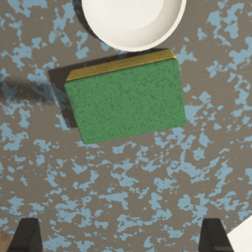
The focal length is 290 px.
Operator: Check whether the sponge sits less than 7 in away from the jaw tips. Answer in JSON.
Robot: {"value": true}
